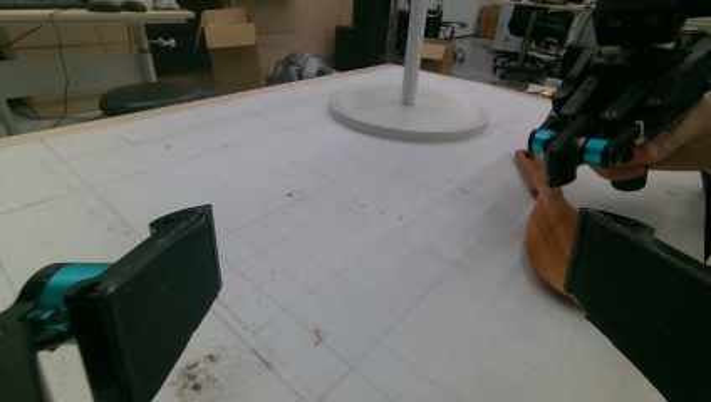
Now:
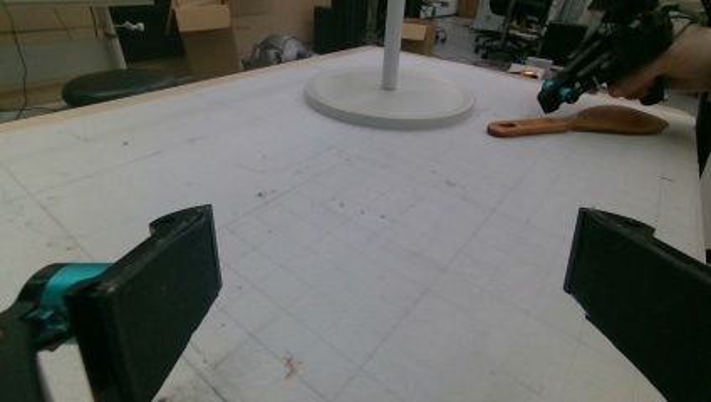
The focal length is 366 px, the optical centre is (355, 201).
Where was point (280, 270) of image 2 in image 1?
[308, 258]
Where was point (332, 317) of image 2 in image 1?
[354, 299]
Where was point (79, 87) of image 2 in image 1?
[116, 98]
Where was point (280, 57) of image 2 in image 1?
[302, 74]
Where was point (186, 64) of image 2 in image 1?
[212, 79]
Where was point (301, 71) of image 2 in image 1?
[324, 86]
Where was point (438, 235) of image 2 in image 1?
[451, 235]
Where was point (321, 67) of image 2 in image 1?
[343, 84]
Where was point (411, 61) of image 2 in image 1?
[429, 79]
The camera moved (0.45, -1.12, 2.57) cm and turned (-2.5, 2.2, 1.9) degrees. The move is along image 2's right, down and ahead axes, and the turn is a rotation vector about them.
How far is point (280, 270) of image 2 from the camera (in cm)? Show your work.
In image 1: (308, 258)
Lens distortion: small
With the camera's turn undone = (308, 258) rotated by (2.5, -2.2, -1.9) degrees = (296, 244)
Shift in y = 244 - 270 = -26 px
Pixels from centre = 244 - 201 = 43 px
Depth = (focal length * move down - pixels from centre * move ahead) / shift = (366 * (-1.12) - 43 * 2.57) / (-26) = (-409.92 - 110.51) / (-26) = -520.43 / (-26) = 20.0 cm
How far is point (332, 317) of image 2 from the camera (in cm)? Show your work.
In image 1: (354, 299)
Lens distortion: small
With the camera's turn undone = (354, 299) rotated by (2.5, -2.2, -1.9) degrees = (343, 282)
Shift in y = 282 - 317 = -35 px
Pixels from centre = 282 - 201 = 81 px
Depth = (focal length * move down - pixels from centre * move ahead) / shift = (366 * (-1.12) - 81 * 2.57) / (-35) = (-409.92 - 208.17) / (-35) = -618.09 / (-35) = 17.7 cm
